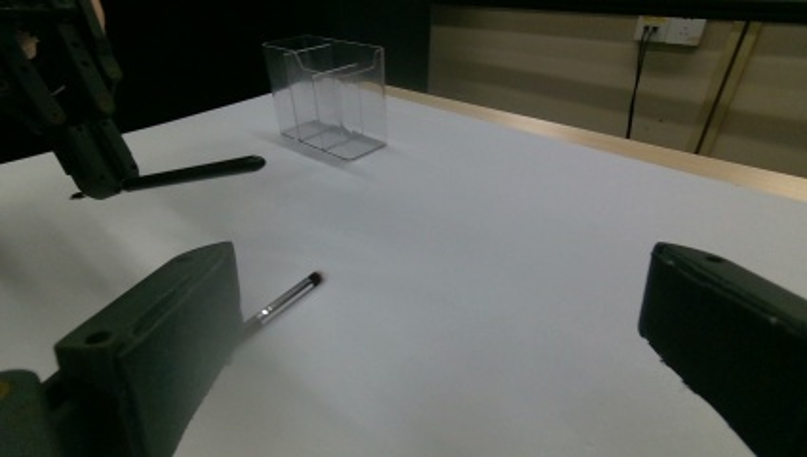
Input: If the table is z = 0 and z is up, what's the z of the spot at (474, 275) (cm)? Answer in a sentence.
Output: It's 0.0cm up.
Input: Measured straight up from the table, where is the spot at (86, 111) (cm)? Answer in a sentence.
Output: It's 10.9cm up.
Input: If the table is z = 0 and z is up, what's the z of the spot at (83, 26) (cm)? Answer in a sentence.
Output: Its height is 15.0cm.
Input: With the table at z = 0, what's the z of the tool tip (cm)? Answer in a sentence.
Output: The drop is 11.0cm.
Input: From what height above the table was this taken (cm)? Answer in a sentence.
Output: The camera is at 17.9cm.
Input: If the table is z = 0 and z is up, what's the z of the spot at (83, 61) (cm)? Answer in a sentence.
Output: Its height is 13.4cm.
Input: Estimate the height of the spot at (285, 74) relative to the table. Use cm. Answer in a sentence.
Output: It's 7.6cm up.
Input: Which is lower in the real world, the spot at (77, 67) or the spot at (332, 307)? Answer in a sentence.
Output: The spot at (332, 307) is lower.
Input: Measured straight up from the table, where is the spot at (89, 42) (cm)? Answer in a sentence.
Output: It's 14.2cm up.
